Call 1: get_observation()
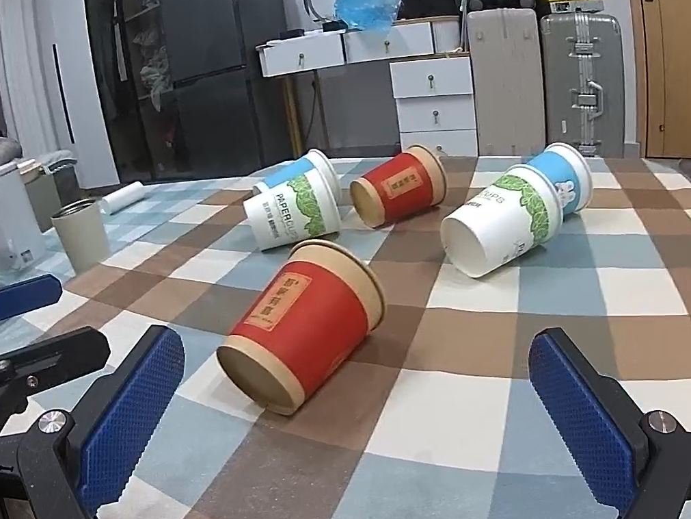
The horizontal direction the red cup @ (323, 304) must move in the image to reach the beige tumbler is left.
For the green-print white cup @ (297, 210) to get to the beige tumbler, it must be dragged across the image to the left.
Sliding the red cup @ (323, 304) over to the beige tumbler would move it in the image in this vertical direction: up.
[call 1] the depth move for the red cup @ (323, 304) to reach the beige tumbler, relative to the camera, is farther
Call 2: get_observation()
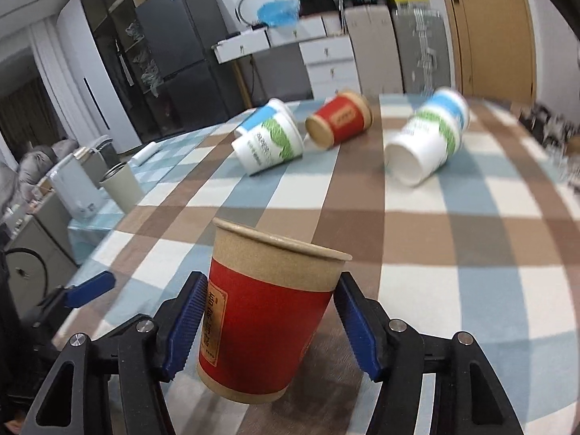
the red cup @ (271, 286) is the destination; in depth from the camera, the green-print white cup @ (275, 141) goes closer
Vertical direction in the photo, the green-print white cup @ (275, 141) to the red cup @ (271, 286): down.
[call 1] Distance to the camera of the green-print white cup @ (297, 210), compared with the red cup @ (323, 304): farther.
